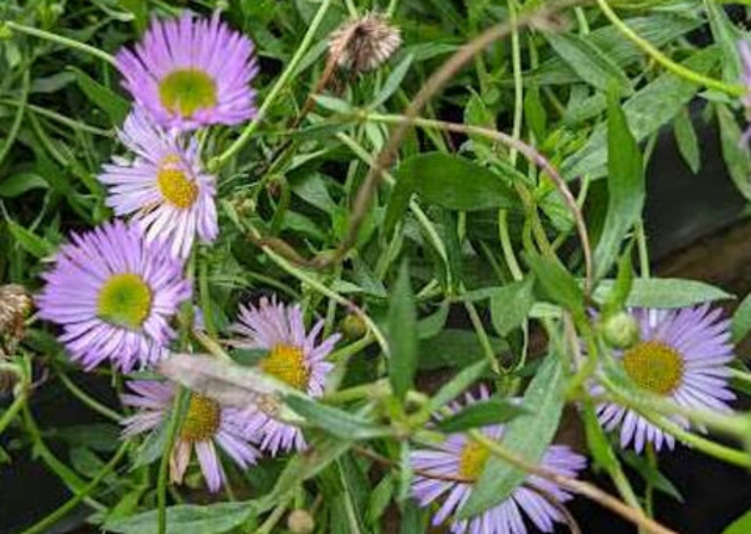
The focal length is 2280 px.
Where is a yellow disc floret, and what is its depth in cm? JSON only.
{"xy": [654, 367], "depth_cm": 56.2}
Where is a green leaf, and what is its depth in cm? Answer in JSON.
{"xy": [620, 188], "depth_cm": 51.6}
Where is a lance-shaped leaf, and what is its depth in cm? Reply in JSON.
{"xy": [521, 439], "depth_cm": 50.4}
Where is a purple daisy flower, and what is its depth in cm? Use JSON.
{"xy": [283, 362], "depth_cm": 55.4}
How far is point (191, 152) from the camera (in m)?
0.512
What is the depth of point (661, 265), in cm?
75.9
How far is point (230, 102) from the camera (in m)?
0.510
